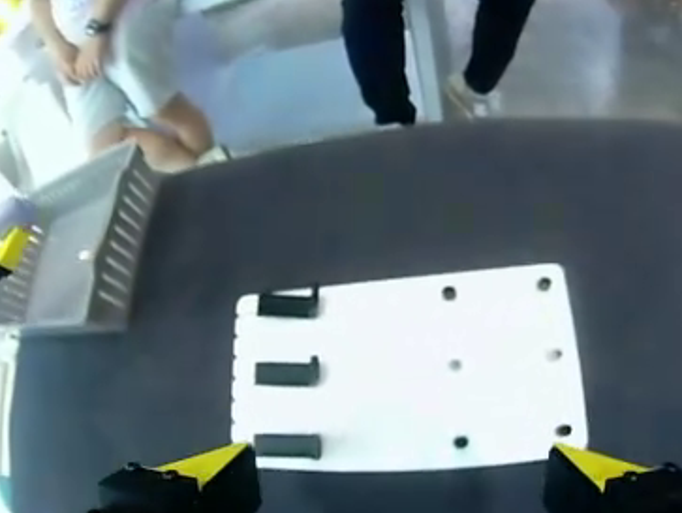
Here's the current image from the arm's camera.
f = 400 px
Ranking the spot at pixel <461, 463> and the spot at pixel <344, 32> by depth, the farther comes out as the spot at pixel <344, 32>.
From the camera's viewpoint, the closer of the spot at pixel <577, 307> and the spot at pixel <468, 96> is the spot at pixel <577, 307>.
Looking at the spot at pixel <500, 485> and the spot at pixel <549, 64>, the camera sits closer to the spot at pixel <500, 485>.
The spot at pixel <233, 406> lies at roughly 0.334 metres from the camera.
